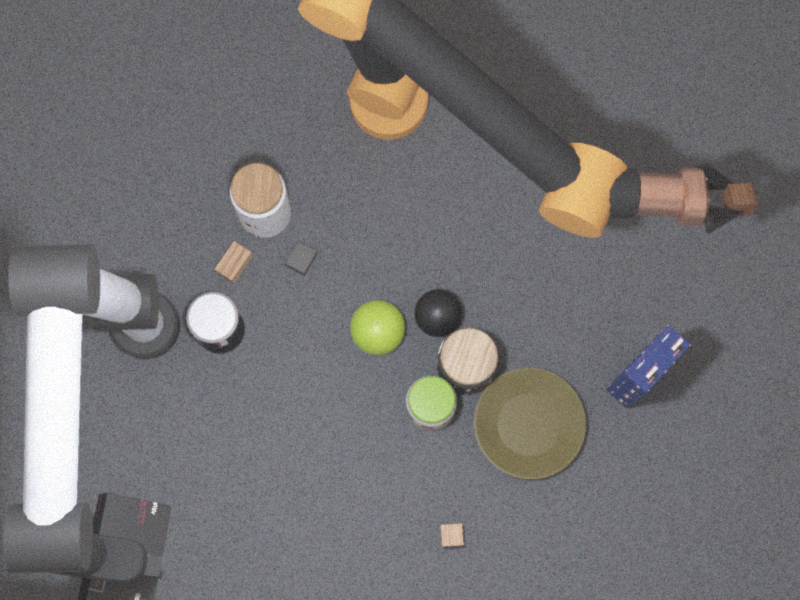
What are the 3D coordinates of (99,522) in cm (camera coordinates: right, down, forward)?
(-39.5, 29.2, 196.0)

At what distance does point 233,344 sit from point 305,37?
1.653 ft

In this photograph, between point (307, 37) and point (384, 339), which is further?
point (307, 37)

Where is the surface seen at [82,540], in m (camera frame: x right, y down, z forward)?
(-0.353, 0.267, 1.657)

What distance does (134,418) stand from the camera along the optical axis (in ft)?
7.28

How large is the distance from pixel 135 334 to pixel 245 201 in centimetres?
24.7

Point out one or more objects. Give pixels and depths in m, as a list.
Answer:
- jar [430, 403]: 2.129 m

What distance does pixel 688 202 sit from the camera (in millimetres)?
2025

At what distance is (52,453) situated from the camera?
1632 millimetres

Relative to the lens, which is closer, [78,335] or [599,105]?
[78,335]

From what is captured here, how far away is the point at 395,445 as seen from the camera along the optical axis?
2.21m

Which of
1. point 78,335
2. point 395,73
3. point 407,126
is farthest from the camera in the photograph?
point 407,126

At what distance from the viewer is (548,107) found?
2.31 m

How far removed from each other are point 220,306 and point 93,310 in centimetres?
52.4

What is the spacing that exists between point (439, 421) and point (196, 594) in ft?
1.44

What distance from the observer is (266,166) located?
2141 mm

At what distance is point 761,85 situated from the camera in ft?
7.62

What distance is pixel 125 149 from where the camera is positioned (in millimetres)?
2298
